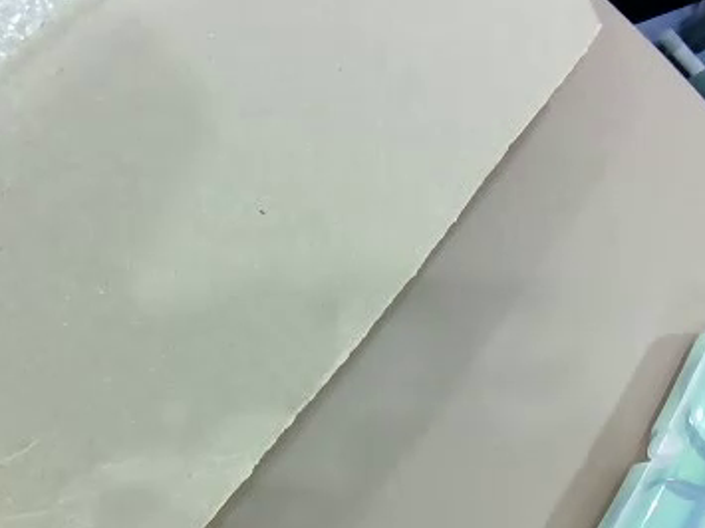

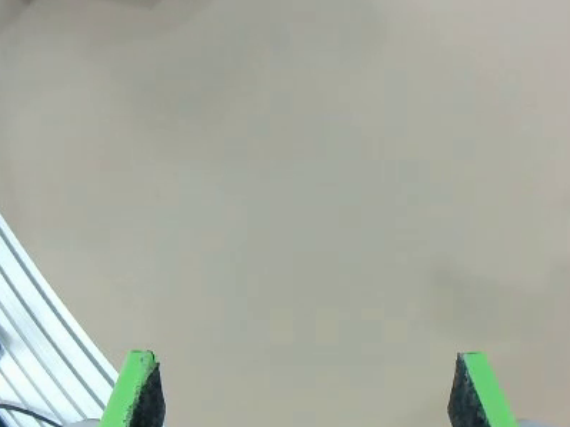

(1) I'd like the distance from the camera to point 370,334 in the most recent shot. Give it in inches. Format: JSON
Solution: {"result_in": 15.0}
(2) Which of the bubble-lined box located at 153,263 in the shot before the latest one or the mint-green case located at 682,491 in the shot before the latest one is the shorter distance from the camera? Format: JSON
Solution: {"result": "bubble-lined box"}
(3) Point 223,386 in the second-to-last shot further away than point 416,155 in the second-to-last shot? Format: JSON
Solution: {"result": false}
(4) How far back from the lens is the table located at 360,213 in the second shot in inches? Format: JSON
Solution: {"result_in": 15.3}
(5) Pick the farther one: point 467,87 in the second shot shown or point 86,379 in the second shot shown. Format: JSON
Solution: {"result": "point 86,379 in the second shot shown"}
